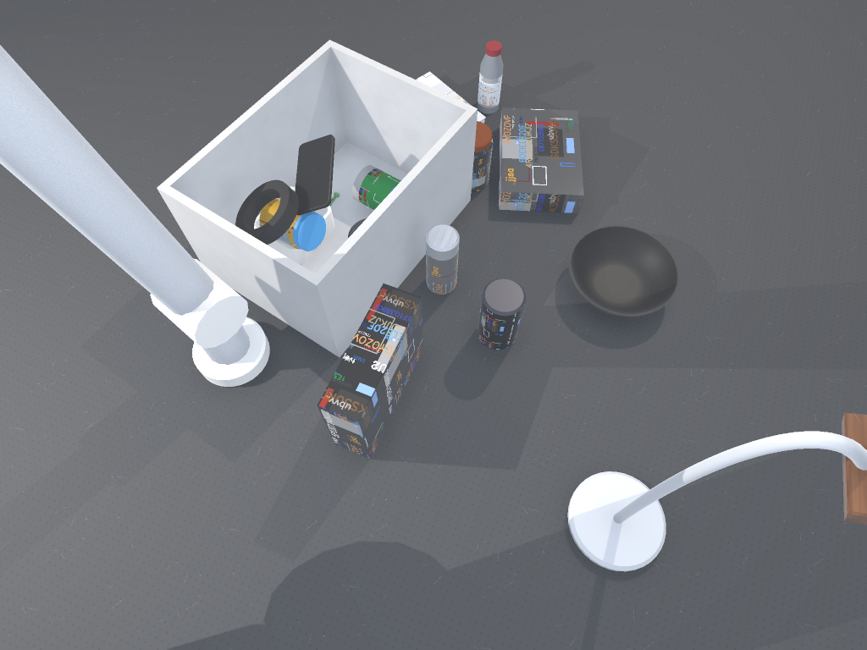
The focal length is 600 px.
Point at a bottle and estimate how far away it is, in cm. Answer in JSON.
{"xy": [490, 79], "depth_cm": 118.7}
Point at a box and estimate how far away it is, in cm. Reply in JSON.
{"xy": [540, 161], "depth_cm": 113.0}
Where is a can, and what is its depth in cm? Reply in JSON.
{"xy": [442, 258], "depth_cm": 95.2}
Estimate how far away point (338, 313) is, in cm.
90.1
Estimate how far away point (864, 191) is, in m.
1.16
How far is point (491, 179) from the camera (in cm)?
117.6
